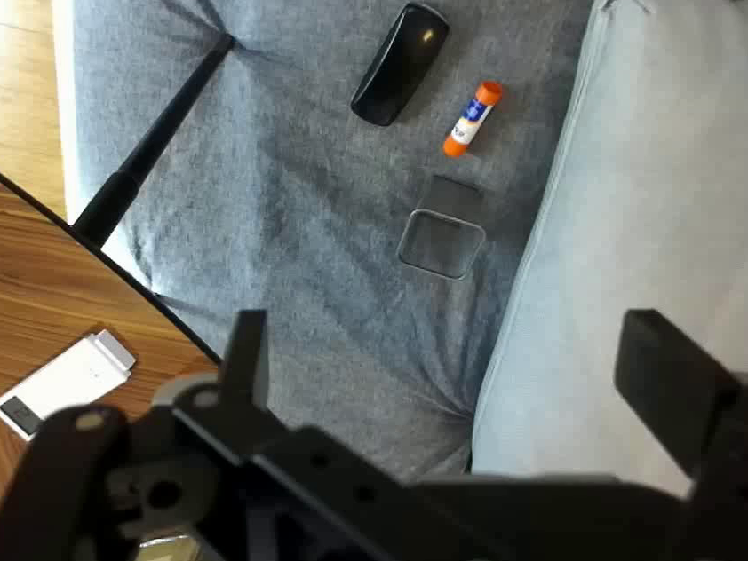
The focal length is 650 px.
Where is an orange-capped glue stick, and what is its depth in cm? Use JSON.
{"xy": [489, 94], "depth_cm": 79.2}
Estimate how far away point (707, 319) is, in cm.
70.7
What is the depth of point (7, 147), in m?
1.52
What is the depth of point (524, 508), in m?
0.09
